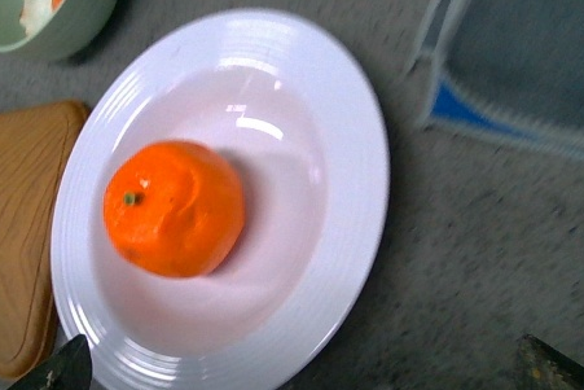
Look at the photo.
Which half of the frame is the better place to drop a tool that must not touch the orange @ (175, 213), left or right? right
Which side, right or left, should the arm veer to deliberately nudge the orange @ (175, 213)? left
